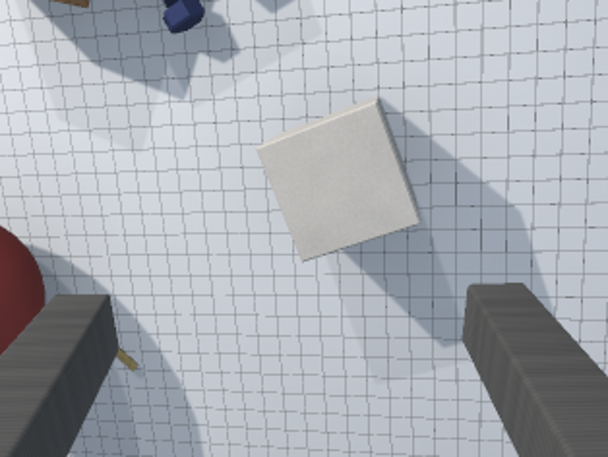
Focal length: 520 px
Camera-to-cube at (339, 181) range, in cm?
Answer:
14.7 cm.
Can you measure pixel (577, 59) to the cube at (339, 181), in cm?
Answer:
8.8 cm.
i need the depth for pixel (78, 111)
(Unit: cm)
Answer:
19.3 cm.
From where this photo was taken, how far away is pixel (314, 109), in cm?
Answer:
17.9 cm.
What is the distance between the camera and pixel (577, 59), in cm?
Answer:
16.2 cm.
Depth reading at pixel (593, 136), in cm?
Answer:
16.8 cm.
